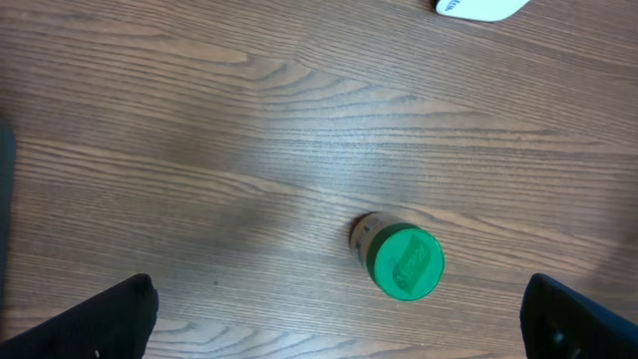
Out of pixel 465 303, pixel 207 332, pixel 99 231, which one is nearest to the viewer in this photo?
pixel 99 231

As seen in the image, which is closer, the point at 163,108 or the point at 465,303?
the point at 163,108

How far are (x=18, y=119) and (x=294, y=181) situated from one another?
0.873 feet

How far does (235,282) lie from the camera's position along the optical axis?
342mm

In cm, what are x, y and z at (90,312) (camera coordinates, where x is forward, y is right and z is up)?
(7.1, -5.1, -2.9)

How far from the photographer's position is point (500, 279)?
39.3 centimetres

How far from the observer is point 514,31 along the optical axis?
0.373 metres

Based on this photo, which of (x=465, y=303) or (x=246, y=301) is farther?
(x=465, y=303)

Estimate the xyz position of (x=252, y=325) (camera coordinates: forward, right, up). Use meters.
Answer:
(0.348, -0.073, -0.157)

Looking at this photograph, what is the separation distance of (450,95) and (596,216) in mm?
254

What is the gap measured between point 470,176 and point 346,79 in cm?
18.2

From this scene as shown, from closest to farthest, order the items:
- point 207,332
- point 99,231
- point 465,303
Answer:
1. point 99,231
2. point 207,332
3. point 465,303

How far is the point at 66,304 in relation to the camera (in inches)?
12.50

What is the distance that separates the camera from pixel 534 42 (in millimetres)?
378

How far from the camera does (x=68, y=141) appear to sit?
1.010ft

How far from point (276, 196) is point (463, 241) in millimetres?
225

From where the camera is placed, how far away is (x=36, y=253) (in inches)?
12.22

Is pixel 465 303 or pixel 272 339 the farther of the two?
pixel 465 303

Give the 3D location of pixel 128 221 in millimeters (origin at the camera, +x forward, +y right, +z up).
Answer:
(321, -192, -42)

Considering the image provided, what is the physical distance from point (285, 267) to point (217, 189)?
0.359ft

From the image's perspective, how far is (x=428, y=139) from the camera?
365 mm

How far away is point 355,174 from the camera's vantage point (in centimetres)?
35.4

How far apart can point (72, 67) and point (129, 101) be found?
0.191 ft
